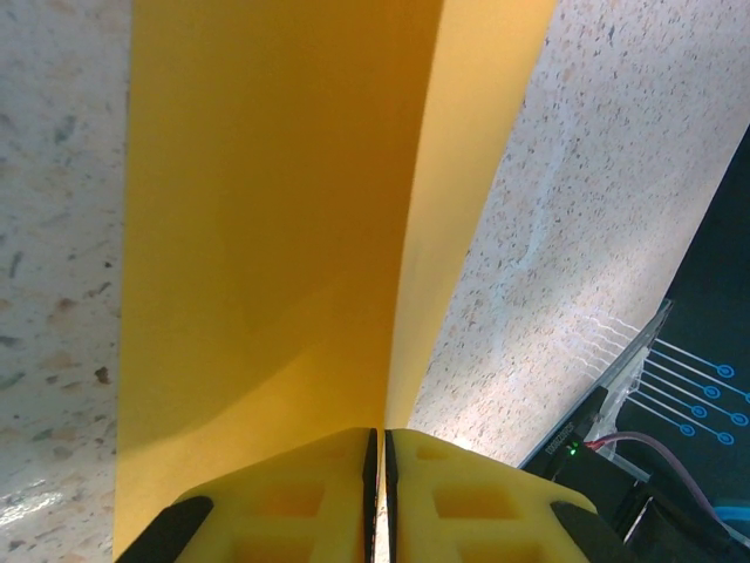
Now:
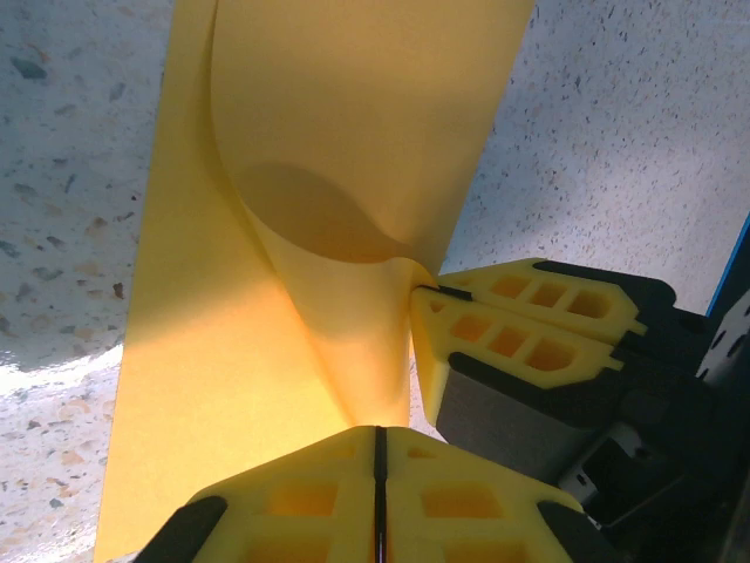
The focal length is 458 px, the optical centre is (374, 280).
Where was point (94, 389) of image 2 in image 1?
[87, 487]
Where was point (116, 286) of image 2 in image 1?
[99, 372]
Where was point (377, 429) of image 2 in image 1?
on the gripper
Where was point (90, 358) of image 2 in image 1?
[77, 456]
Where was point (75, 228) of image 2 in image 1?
[33, 318]
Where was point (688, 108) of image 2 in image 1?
[707, 46]
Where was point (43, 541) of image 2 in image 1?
out of view
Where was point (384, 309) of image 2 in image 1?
moved
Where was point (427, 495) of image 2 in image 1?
on the gripper
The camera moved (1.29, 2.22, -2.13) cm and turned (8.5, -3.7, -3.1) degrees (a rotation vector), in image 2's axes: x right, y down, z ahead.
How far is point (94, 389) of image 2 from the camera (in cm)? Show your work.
Same point in image 1: (87, 487)
Lens distortion: small
Corrected for the turn = (87, 487) rotated by (-8.5, 3.7, 3.1) degrees = (93, 548)
Shift in y = 548 - 389 = 159 px
Pixels from centre = 548 - 280 = 268 px
Depth = (focal length × move down - pixels from centre × move ahead) / shift = (458 × 2.22 - 268 × (-2.13)) / 159 = (1016.76 - (-570.84)) / 159 = 1587.6 / 159 = 10.0 cm
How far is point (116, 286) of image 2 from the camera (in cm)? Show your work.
Same point in image 1: (99, 372)
Lens distortion: small
Corrected for the turn = (99, 372) rotated by (-8.5, 3.7, 3.1) degrees = (122, 426)
Shift in y = 426 - 286 = 140 px
Pixels from centre = 426 - 280 = 146 px
Depth = (focal length × move down - pixels from centre × move ahead) / shift = (458 × 2.22 - 146 × (-2.13)) / 140 = (1016.76 - (-310.98)) / 140 = 1327.74 / 140 = 9.5 cm
